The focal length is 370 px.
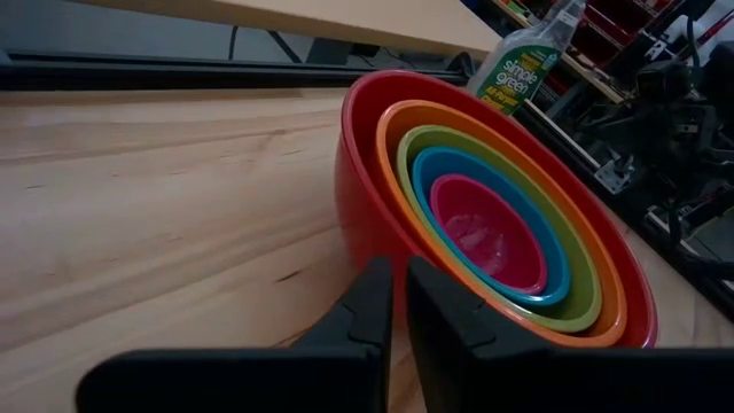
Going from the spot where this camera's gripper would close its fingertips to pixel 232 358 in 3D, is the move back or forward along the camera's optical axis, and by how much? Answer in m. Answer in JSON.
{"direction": "back", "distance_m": 0.075}

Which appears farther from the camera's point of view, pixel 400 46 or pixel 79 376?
pixel 400 46

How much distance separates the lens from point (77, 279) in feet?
0.641

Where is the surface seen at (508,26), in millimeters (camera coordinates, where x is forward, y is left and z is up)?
(2814, -1060, 1399)

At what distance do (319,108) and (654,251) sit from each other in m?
0.627

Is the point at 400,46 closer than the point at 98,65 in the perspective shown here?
No

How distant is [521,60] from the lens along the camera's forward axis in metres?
0.609

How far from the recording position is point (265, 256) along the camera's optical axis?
26.0 centimetres

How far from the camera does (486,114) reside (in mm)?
359

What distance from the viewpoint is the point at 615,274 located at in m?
0.279

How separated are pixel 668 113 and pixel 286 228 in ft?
1.765

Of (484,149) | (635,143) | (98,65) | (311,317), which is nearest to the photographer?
(311,317)

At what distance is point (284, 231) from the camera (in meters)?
0.283

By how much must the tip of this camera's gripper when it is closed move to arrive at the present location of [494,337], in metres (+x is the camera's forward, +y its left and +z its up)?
(-0.048, -0.011, -0.002)

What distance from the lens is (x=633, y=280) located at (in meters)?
0.272

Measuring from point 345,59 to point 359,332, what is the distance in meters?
0.497

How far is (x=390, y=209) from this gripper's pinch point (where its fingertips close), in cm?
9.5

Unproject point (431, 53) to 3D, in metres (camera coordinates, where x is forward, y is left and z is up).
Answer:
(0.707, -0.119, 0.300)

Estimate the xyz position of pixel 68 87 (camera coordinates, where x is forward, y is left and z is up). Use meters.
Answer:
(0.266, 0.218, 0.089)

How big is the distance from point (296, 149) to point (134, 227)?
0.159m

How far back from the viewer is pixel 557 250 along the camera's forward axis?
30.7 cm

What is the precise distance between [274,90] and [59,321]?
28.7 cm

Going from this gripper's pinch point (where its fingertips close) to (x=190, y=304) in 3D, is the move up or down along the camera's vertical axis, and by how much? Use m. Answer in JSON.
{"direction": "down", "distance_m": 0.036}

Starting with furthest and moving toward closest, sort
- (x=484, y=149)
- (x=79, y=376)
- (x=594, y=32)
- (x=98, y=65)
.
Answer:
(x=594, y=32)
(x=484, y=149)
(x=98, y=65)
(x=79, y=376)

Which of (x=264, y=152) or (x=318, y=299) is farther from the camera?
(x=264, y=152)

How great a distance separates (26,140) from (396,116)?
0.239m

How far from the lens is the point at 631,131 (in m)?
0.517
